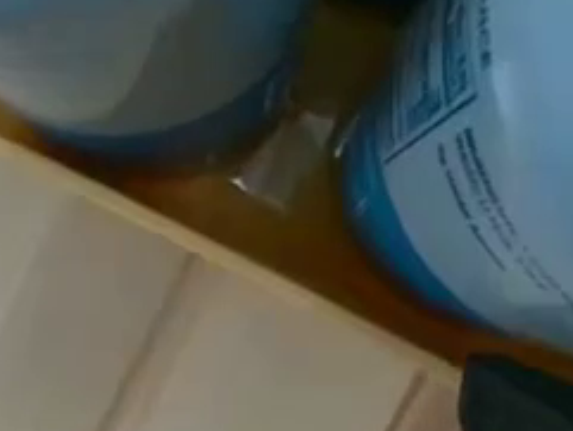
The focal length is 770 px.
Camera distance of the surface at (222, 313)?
Approximately 17 cm
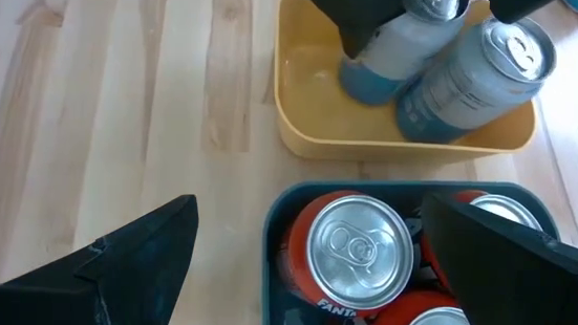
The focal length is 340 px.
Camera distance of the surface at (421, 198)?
Approximately 24 cm
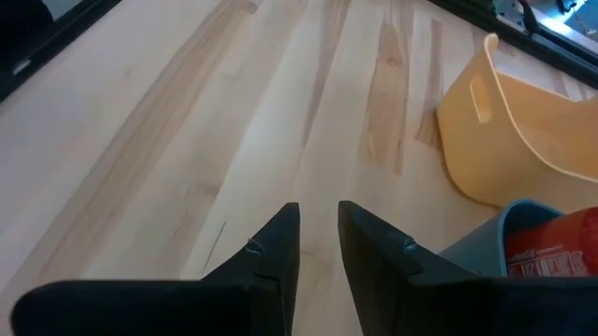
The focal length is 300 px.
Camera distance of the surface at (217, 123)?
Approximately 22 cm
